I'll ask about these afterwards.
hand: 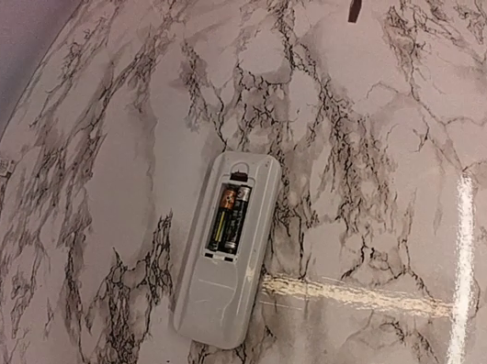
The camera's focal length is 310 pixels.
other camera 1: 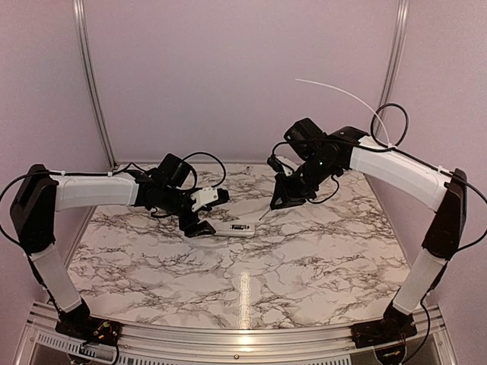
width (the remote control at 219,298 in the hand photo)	5 cm
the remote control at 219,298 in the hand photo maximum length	13 cm
